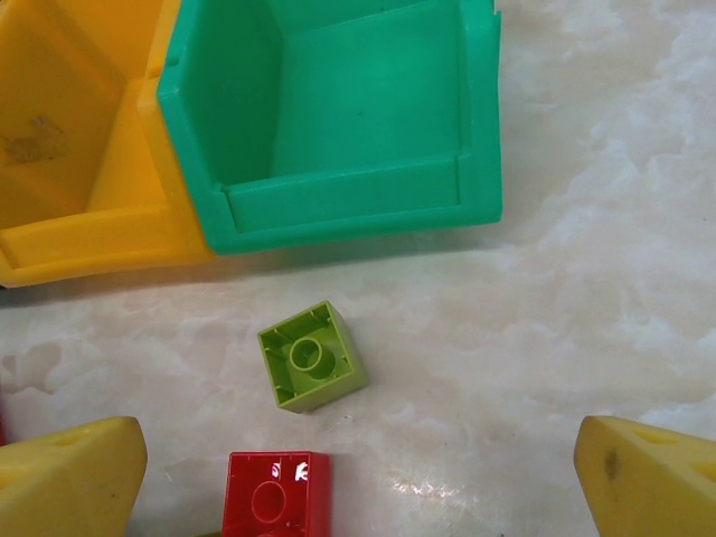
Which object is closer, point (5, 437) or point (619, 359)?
point (619, 359)

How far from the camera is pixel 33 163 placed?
23.1 centimetres

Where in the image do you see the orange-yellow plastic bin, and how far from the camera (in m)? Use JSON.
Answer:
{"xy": [78, 144], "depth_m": 0.260}

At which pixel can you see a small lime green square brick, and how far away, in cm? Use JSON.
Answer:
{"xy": [313, 355], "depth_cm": 17.9}

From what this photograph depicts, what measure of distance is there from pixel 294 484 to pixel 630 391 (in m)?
0.122

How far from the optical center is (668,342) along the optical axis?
0.512 feet

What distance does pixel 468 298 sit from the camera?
183 millimetres

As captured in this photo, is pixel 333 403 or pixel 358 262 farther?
pixel 358 262

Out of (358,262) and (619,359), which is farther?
(358,262)

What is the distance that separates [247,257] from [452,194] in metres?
0.109

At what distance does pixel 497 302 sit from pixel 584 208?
0.056m

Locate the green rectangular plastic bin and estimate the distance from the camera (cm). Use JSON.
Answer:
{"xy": [336, 123], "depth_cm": 23.9}

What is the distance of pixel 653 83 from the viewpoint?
0.660 ft

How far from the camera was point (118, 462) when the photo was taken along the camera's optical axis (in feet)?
0.277

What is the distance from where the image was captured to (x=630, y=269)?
170 millimetres

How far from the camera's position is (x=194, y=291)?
22.2 cm

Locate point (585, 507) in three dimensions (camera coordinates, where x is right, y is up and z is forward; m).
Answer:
(0.075, -0.077, 0.143)

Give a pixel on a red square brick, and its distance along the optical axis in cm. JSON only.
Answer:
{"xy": [274, 492], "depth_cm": 15.2}

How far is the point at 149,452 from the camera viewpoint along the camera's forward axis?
7.55 inches

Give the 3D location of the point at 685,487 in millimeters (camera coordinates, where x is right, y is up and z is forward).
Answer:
(48, -31, 64)

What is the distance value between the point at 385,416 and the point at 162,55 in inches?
6.57
